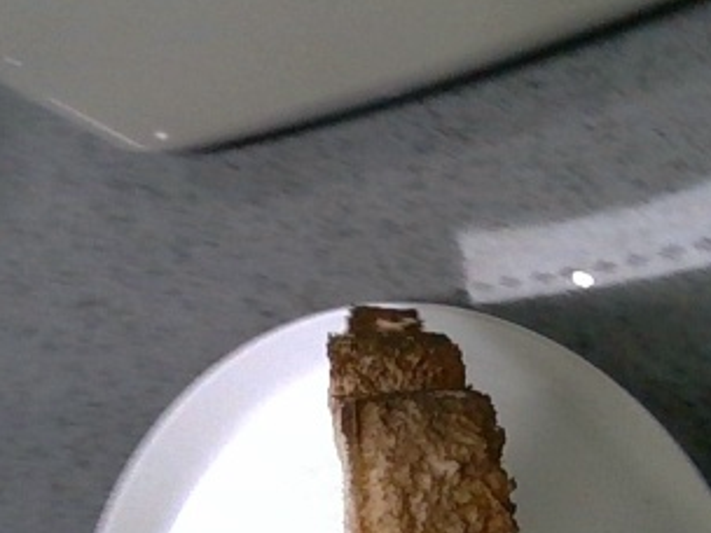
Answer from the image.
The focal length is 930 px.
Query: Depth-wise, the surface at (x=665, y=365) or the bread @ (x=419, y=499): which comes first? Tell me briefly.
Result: the bread @ (x=419, y=499)
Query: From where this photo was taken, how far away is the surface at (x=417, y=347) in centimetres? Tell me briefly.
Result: Roughly 10.0 cm from the viewpoint.
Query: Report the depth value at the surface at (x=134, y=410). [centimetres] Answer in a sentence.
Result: That's 29.6 cm.
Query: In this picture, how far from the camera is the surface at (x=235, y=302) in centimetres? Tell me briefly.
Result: Depth: 28.7 cm.
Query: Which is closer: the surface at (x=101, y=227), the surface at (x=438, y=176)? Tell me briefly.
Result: Going with the surface at (x=438, y=176).
